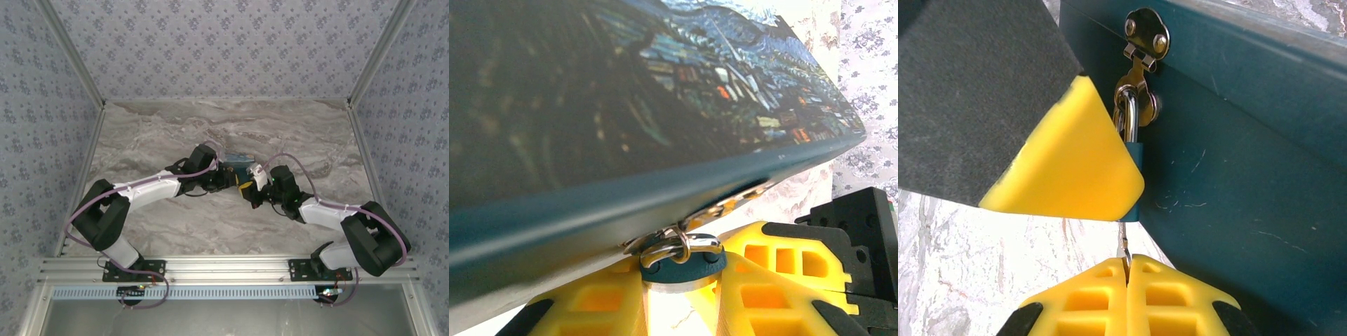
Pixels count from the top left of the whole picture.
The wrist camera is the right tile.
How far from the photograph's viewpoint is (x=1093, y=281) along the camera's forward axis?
7.4 centimetres

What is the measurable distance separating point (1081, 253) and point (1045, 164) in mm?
149

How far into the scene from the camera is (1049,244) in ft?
0.67

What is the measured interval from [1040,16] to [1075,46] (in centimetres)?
7.1

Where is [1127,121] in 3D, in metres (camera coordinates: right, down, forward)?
(0.001, -0.015, 0.088)

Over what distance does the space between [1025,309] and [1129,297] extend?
24mm

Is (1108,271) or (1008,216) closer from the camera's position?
(1108,271)

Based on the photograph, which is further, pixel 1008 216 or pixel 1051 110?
pixel 1008 216

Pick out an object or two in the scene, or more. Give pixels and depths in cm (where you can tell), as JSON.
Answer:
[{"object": "box", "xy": [1234, 175]}, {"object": "padlock", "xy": [1136, 160]}, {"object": "hasp", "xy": [1143, 34], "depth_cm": 7.7}, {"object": "key", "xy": [1124, 247]}]

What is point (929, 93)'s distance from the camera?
51 mm

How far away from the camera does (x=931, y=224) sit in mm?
260

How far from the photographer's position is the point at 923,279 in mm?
227

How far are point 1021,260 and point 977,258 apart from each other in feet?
0.14

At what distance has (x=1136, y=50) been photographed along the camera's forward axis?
0.271 feet

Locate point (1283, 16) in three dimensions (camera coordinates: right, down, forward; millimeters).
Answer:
(150, -143, 254)

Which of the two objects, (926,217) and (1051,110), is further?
(926,217)

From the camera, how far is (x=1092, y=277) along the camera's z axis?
76 millimetres

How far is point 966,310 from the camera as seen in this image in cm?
19.8
